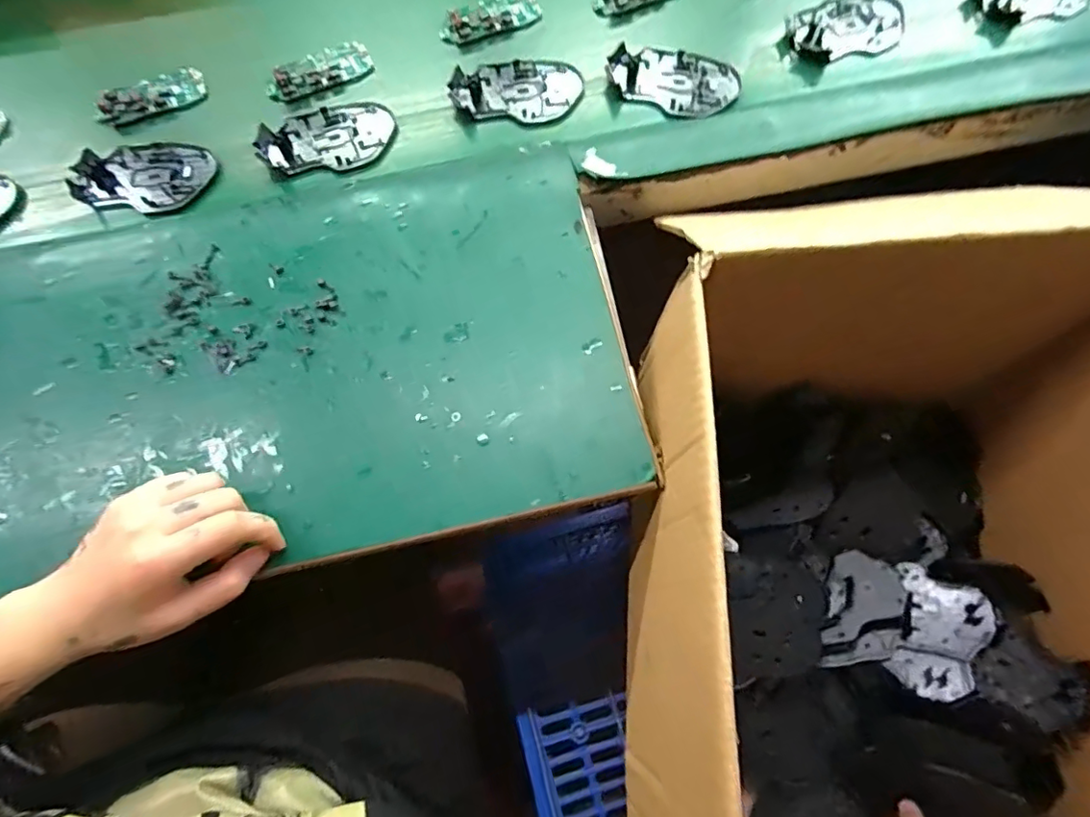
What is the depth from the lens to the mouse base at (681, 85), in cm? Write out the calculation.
Opposite edges: (606, 65), (737, 99)
Physical span across the line of sight ≈ 12.1 cm
Span in pixels = √((737 - 606)² + (99 - 65)²) = 135 px
Focal length ≈ 550 px
Depth = focal length · physical span / span in pixels = 550 · 12.1 / 135 = 49.3 cm
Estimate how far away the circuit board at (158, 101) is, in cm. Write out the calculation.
Opposite edges: (97, 114), (205, 82)
Physical span across the line of sight ≈ 10.3 cm
Span in pixels = √((205 - 97)² + (114 - 82)²) = 113 px
Depth = focal length · physical span / span in pixels = 550 · 10.3 / 113 = 50.1 cm
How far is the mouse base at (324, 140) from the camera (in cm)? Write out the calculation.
Opposite edges: (253, 147), (398, 127)
Physical span across the line of sight ≈ 12.9 cm
Span in pixels = √((398 - 253)² + (147 - 127)²) = 146 px
Depth = focal length · physical span / span in pixels = 550 · 12.9 / 146 = 48.6 cm
